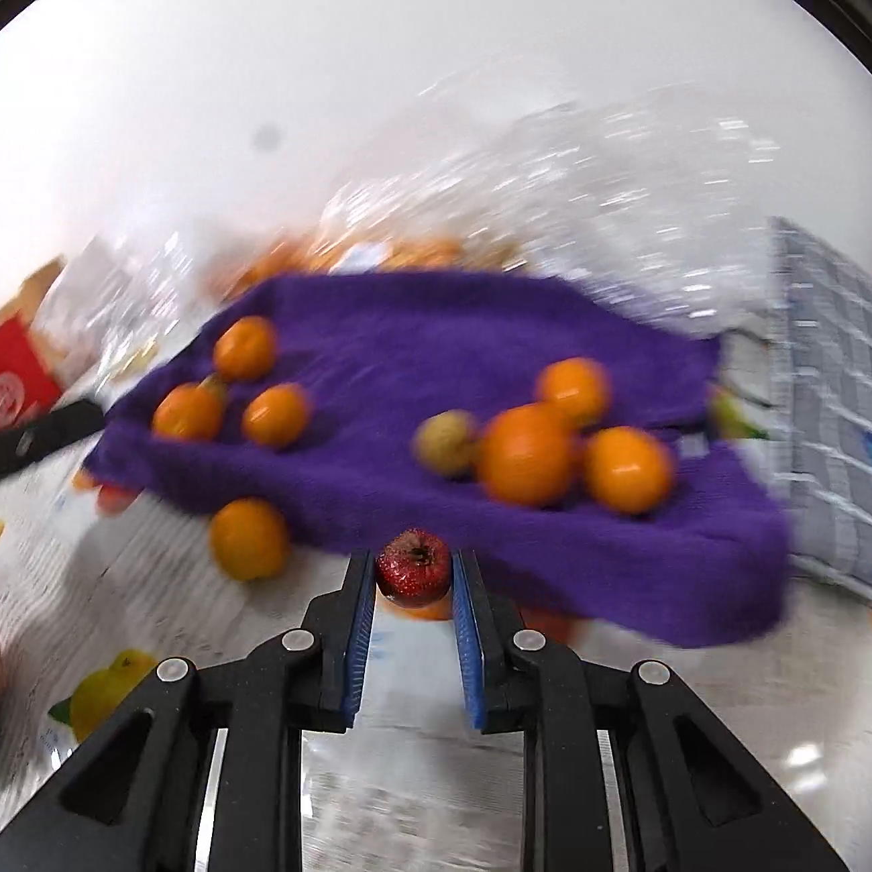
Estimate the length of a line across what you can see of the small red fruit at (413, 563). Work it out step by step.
True size ≈ 2.3 cm
Opposite edges: (413, 528), (413, 607)
Size in the image = 607 - 528 = 79 px
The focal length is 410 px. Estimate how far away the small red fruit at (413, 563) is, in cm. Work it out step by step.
Depth = focal length × true size / size in the image = 410 × 2.3 / 79 = 11.9 cm
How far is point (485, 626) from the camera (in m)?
0.083
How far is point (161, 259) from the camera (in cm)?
31.5
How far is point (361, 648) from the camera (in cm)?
8.5
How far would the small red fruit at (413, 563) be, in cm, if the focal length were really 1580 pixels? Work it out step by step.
Depth = focal length × true size / size in the image = 1580 × 2.3 / 79 = 46.0 cm
